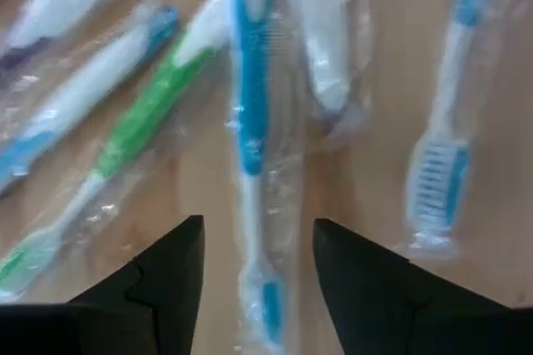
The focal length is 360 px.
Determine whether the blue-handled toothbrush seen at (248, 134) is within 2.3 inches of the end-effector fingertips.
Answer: Yes
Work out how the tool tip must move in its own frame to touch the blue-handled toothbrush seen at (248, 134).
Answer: 0.1 inches left, 1.0 inches up, 0.8 inches forward
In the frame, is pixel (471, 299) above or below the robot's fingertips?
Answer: Below
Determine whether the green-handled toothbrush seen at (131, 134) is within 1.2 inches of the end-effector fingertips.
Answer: No
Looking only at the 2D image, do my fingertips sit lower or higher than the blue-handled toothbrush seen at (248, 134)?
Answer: Lower
